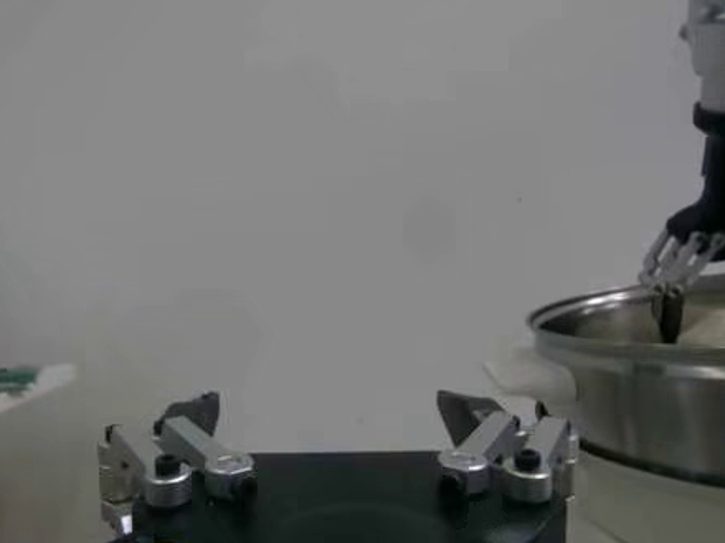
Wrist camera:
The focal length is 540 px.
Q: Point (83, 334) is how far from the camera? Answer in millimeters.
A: 723 mm
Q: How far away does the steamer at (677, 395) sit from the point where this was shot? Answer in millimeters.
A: 300 mm
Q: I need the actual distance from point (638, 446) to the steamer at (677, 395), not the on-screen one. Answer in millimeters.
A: 41 mm
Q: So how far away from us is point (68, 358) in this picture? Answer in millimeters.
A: 725 mm
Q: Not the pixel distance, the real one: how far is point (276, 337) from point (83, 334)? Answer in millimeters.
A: 277 mm
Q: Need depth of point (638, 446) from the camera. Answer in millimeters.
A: 321 mm
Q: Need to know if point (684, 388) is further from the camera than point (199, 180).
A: No
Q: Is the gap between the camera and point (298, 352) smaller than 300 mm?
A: No
